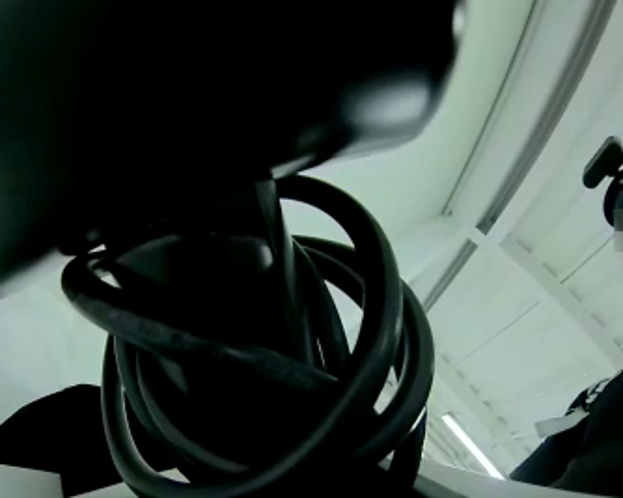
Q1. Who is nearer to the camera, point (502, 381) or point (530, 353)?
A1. point (530, 353)

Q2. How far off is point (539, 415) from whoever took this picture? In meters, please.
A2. approx. 1.93 meters

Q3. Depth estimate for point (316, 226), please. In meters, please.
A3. approx. 0.94 meters

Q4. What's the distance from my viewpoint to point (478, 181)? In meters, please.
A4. approx. 1.50 meters

